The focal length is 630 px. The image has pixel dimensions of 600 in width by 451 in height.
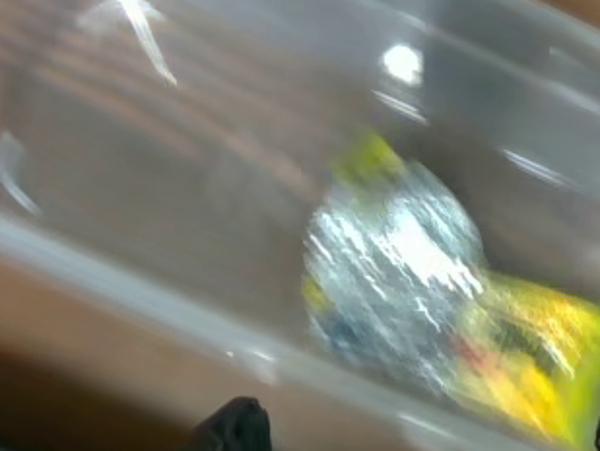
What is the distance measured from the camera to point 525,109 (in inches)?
9.31

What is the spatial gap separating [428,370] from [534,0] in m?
0.182

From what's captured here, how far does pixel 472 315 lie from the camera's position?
9.83 inches

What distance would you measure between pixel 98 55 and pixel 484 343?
0.203 m

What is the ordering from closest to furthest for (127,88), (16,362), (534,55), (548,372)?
1. (534,55)
2. (548,372)
3. (16,362)
4. (127,88)

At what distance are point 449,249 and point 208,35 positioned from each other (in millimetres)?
141

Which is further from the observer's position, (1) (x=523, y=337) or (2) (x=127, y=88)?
(2) (x=127, y=88)

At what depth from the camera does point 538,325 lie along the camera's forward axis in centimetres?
24.8

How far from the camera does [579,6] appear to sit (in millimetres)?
286

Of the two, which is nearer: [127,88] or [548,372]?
[548,372]

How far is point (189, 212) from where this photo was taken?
0.273 m

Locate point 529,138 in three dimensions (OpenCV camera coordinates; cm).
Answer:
(9.8, -3.7, 25.8)

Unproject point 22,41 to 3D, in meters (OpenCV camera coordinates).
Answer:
(-0.114, -0.077, 0.290)

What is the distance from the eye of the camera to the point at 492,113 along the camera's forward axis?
25.5 cm

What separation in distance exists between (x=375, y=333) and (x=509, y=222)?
76 mm

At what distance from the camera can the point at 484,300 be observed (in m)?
0.250

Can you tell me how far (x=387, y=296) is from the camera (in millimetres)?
255

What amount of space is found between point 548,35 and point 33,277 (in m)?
0.213

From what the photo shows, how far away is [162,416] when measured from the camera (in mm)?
258

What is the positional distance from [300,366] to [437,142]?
11.2cm

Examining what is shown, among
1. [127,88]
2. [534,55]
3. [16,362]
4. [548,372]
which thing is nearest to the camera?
[534,55]

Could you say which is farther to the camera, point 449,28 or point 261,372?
point 261,372

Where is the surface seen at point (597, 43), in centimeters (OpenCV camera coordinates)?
(9.3, -5.7, 18.3)
